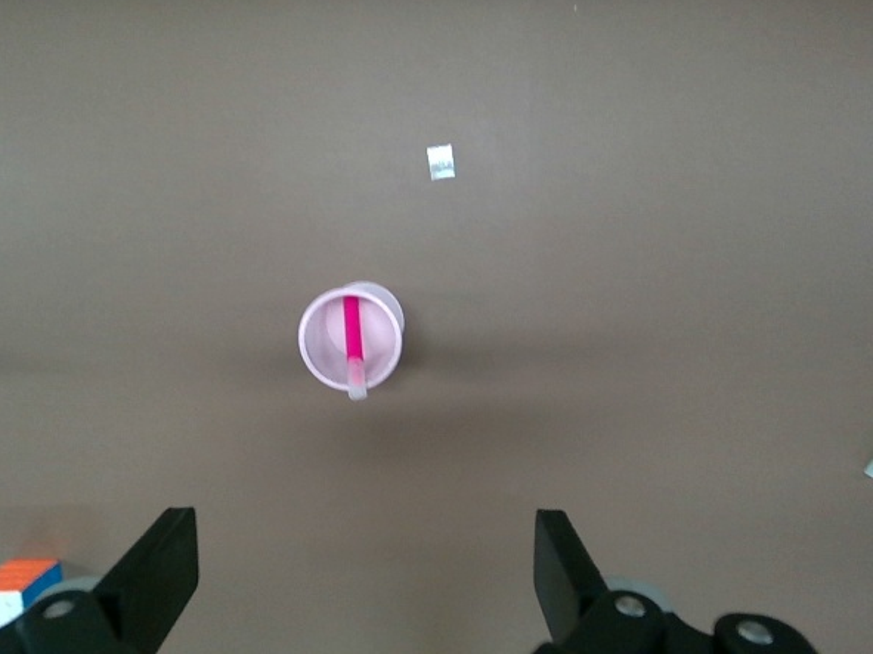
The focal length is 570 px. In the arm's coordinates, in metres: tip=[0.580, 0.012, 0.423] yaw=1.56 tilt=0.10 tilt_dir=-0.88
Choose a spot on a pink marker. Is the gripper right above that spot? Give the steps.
Pink marker: pixel (352, 303)
Where the gripper would land: (427, 302)
Error right in the image ~ -0.071 m
Error up in the image ~ 0.006 m
Image right, in the arm's axes = (cos(yaw), sin(yaw)) = (cos(1.56), sin(1.56)) = (0.011, 1.000)
Image up, in the arm's axes = (-sin(yaw), cos(yaw)) = (-1.000, 0.011)
Move = error right * image right + error up * image up = -0.071 * (0.011, 1.000) + 0.006 * (-1.000, 0.011) = (-0.007, -0.071) m
Goal = tip + move = (0.580, 0.012) + (-0.007, -0.071) = (0.573, -0.059) m
Length of the move = sqrt((-0.007)**2 + (-0.071)**2) = 0.071 m
Lined up (within 0.02 m)? 0.071 >= 0.02, so no
